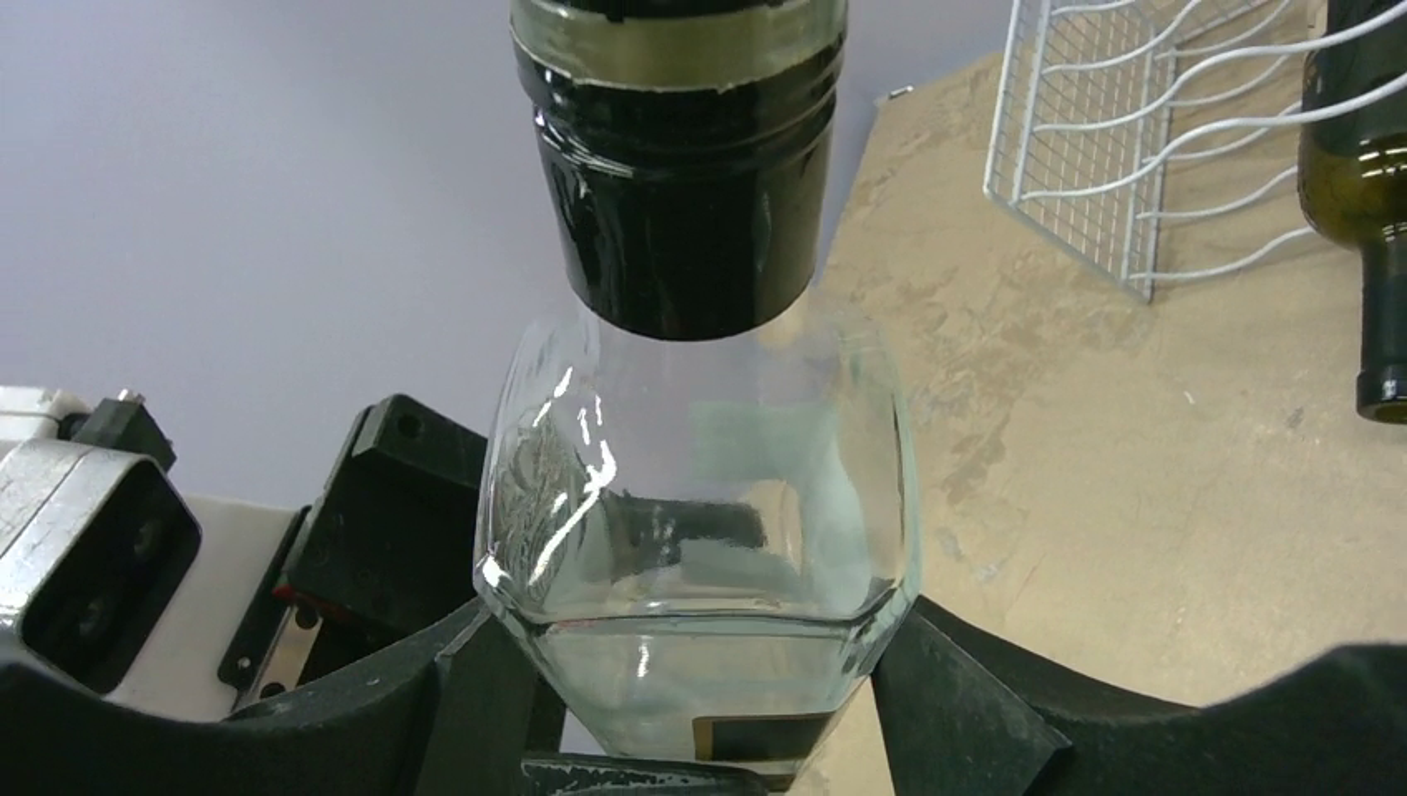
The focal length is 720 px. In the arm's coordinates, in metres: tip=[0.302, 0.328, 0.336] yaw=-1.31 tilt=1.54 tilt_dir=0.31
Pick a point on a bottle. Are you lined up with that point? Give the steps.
Bottle: at (1356, 141)
Where the gripper would land if it went straight down: below the image
Offset right in the image ≈ 0.148 m
Offset up in the image ≈ 0.211 m
Image right, in the arm's axes = (cos(yaw), sin(yaw)) = (cos(-1.31), sin(-1.31)) = (0.258, -0.966)
Image up, in the arm's axes = (-sin(yaw), cos(yaw)) = (0.966, 0.258)
Move = offset right × image right + offset up × image up = 0.148 × (0.258, -0.966) + 0.211 × (0.966, 0.258) = (0.242, -0.089) m
New position = tip + move = (0.302, 0.328) + (0.242, -0.089) = (0.544, 0.239) m
Distance to move = √(0.242² + (-0.089)²) = 0.258 m
Lined up (within 0.02 m)? 0.258 ≥ 0.02, so no
